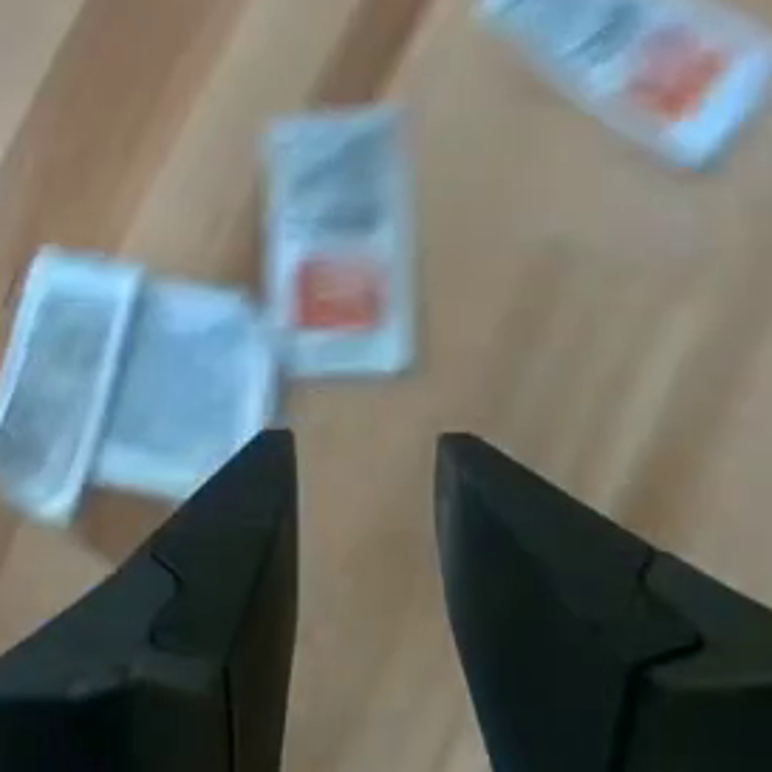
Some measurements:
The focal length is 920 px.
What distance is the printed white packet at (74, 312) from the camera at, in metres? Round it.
0.23 m

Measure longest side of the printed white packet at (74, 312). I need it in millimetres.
66 mm

